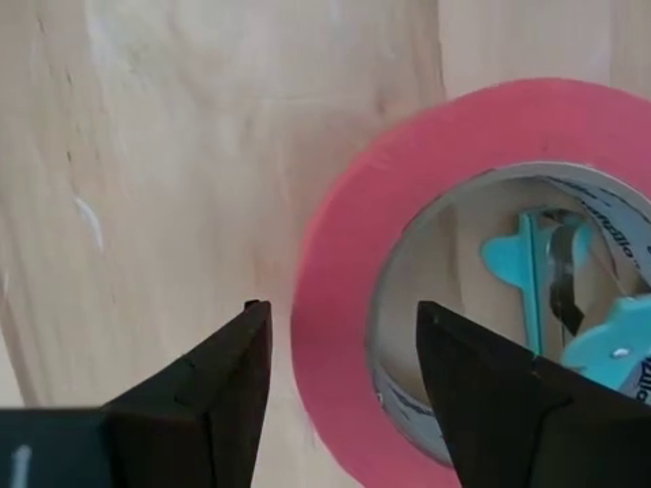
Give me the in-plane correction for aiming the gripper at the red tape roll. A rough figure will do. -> 4cm right, 5cm up.
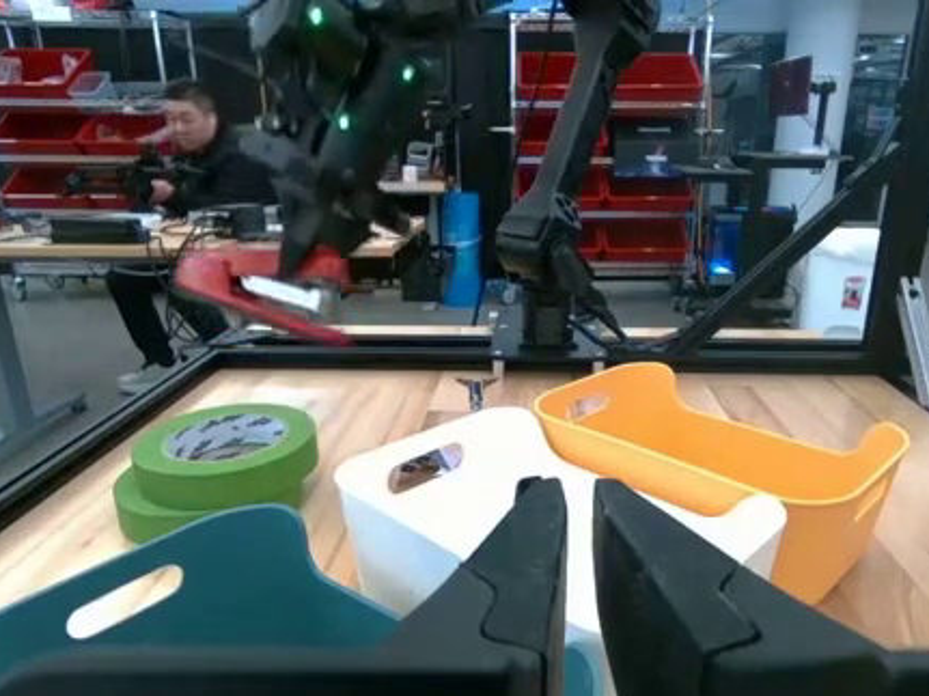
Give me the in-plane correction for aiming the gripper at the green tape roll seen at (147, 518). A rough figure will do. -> 24cm left, 16cm down.
